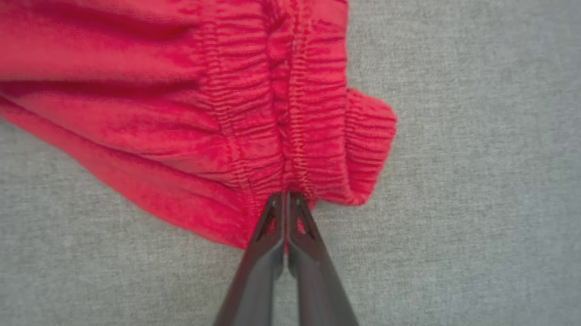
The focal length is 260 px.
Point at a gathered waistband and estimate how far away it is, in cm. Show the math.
Position in the image: (302, 121)
Edges: (4, 117), (395, 117)
Size in the image = 395 − 4 = 391 px
True size ≈ 14.5 cm
Depth = focal length × true size / size in the image = 260 × 14.5 / 391 = 9.6 cm
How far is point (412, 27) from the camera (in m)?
0.113
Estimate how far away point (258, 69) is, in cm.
8.4
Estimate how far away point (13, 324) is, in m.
0.100
